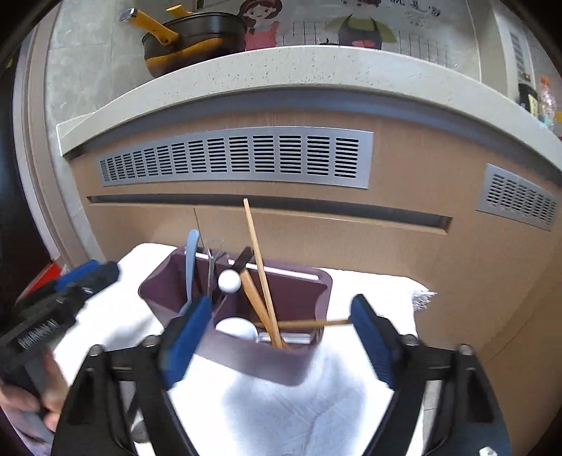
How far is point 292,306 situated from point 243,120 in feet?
0.806

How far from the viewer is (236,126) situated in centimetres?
27.0

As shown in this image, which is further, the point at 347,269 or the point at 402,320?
the point at 347,269

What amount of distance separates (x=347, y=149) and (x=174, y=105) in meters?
0.260

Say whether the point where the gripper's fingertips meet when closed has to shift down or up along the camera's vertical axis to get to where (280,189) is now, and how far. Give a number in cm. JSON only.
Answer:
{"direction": "up", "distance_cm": 10.6}

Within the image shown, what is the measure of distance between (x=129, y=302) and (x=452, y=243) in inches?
21.79

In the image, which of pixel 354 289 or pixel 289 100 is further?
pixel 354 289

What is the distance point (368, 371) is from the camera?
0.204 meters

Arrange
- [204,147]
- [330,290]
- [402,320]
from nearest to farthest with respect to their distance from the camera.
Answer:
[330,290] → [402,320] → [204,147]

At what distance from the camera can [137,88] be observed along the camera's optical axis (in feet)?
0.752

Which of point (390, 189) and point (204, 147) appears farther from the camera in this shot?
point (204, 147)

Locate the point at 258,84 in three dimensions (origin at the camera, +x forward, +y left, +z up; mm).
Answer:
(210, 26, 183)

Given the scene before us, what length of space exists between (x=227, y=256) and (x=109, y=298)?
272mm

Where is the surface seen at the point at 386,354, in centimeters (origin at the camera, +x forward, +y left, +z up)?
(7.2, -4.4, -4.8)

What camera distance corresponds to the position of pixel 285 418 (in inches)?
6.54

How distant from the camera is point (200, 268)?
0.774 feet

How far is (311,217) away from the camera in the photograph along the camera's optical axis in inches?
12.71

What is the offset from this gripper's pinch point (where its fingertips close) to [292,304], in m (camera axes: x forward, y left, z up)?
(0.090, -0.012, -0.033)

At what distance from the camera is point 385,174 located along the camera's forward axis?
0.842ft

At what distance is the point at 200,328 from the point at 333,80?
26.1 centimetres

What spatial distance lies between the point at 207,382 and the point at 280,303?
5.21 inches

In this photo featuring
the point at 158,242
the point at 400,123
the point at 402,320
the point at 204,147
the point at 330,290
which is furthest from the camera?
the point at 158,242

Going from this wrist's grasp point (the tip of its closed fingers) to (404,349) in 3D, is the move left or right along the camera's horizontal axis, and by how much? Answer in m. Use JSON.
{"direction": "right", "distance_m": 0.050}

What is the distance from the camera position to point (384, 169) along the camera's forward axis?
0.253 m

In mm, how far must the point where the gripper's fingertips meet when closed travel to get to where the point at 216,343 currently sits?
96

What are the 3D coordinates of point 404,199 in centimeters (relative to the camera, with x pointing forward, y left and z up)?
(26.6, -17.6, 5.5)

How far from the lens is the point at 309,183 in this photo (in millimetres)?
293
